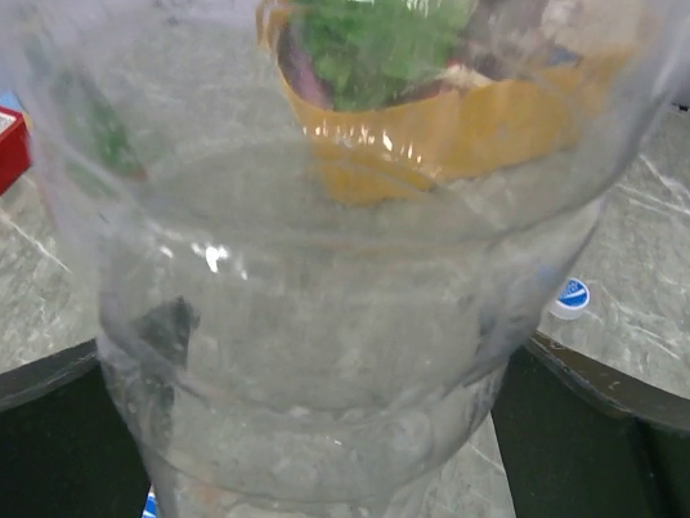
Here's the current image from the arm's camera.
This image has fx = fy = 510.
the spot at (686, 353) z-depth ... 359 mm
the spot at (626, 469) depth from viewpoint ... 76 mm
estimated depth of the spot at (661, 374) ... 352 mm
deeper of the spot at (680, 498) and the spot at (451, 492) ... the spot at (451, 492)
